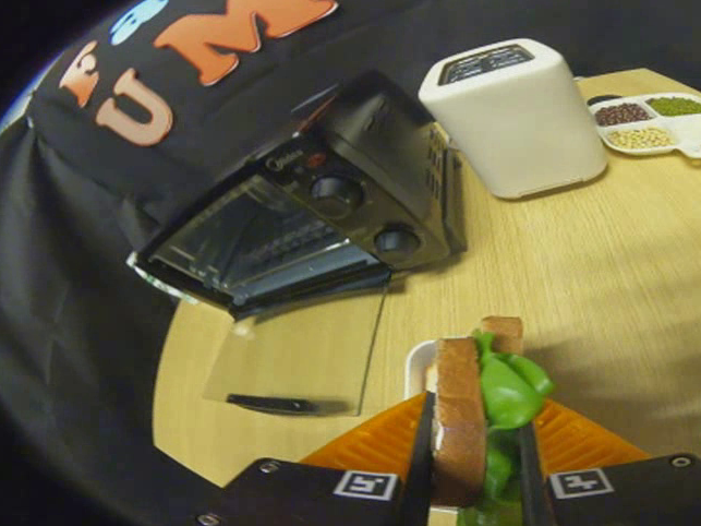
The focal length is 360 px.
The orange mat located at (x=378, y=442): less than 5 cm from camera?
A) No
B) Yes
A
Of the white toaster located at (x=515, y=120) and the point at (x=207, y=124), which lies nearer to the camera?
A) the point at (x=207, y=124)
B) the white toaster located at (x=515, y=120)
B
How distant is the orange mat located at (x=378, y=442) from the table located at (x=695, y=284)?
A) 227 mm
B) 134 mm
A
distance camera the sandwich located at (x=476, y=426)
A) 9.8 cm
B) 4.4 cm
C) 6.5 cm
A
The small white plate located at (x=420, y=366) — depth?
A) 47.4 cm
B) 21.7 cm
B
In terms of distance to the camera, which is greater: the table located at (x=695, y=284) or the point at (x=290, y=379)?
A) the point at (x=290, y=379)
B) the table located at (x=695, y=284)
A
